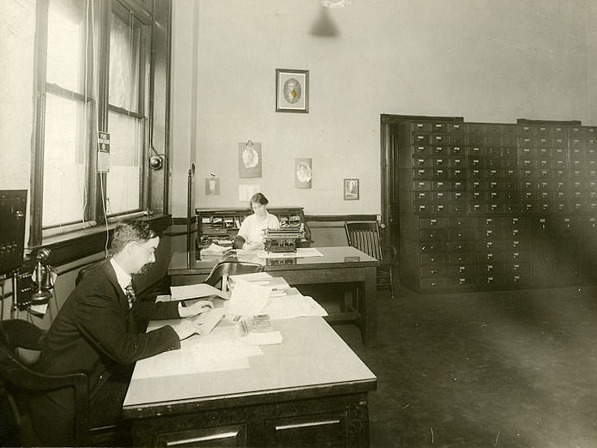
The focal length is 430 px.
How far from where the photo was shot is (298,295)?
219 centimetres

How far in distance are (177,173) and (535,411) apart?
4.05 meters

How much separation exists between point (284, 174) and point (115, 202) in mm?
2377

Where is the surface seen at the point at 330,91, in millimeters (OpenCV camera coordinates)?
(421, -1734, 5668)

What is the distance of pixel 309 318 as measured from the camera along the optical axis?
1.86 m

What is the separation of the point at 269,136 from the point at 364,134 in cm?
128

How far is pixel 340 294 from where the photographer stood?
400 centimetres

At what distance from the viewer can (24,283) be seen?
1783 millimetres

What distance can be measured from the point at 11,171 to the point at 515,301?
5.07 m

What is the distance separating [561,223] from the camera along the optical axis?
5.78 metres

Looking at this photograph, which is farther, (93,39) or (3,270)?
(93,39)

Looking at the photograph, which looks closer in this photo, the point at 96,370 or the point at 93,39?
the point at 96,370

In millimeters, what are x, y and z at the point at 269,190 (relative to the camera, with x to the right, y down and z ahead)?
(-368, -423, 5547)

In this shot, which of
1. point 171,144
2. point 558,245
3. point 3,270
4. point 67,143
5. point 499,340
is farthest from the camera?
point 558,245

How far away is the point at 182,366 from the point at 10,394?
674 millimetres

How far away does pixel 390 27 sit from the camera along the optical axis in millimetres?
5800

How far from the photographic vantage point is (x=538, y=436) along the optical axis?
2278 mm

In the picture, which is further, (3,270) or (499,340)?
(499,340)

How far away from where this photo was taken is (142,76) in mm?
4330

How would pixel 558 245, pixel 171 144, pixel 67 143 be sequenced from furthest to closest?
1. pixel 558 245
2. pixel 171 144
3. pixel 67 143

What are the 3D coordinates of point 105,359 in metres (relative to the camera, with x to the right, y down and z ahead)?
(-0.79, 0.55, 1.78)

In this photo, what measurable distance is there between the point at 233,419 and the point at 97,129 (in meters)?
2.63

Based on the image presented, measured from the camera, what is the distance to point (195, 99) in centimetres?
531
